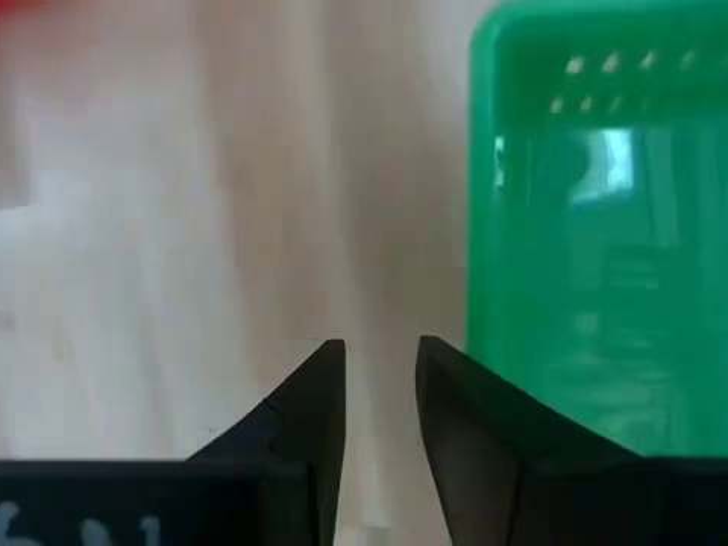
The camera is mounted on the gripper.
the point at <288, 181> distance to camera: 186 millimeters
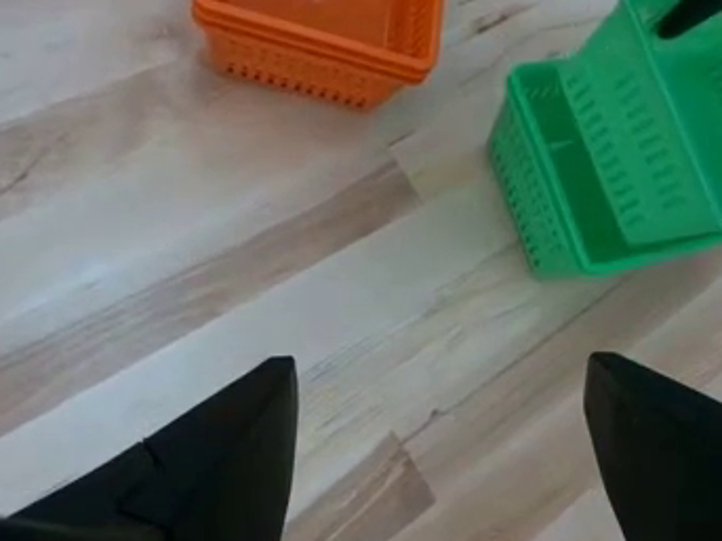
the point at <546, 379> distance to camera: 366 millimeters
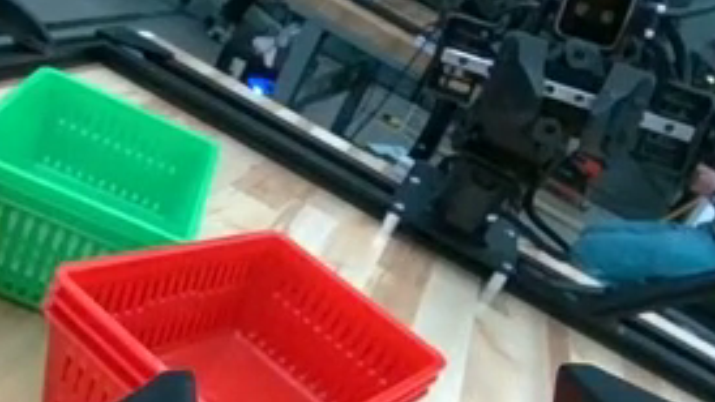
the point at <549, 301> distance to camera: 772 millimeters
